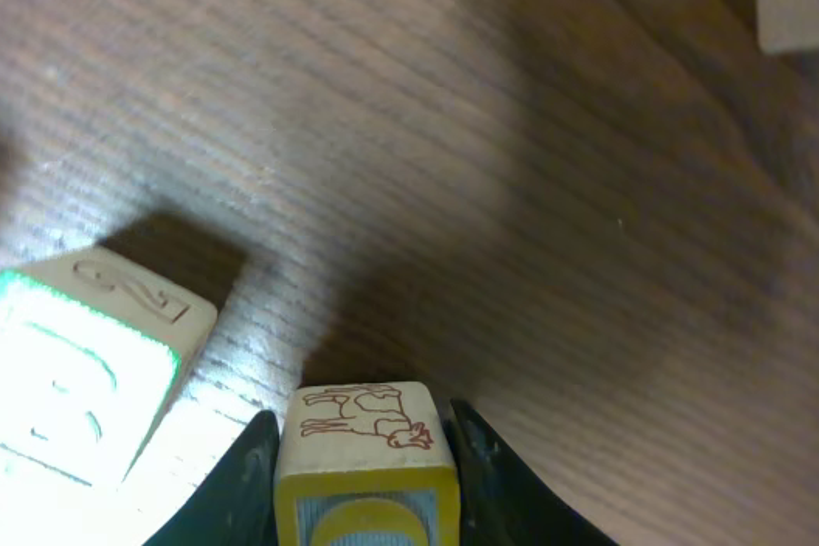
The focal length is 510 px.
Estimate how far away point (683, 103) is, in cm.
10.6
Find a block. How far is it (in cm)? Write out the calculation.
Pixel: (366, 476)
Edge pixels: (278, 463), (453, 463)
Apparent size = 453 - 278 = 175 px
Actual size ≈ 2.9 cm
Distance from the camera = focal length * actual size / apparent size = 510 * 2.9 / 175 = 8.5 cm
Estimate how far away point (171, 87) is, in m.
0.100
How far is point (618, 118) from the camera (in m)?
0.106
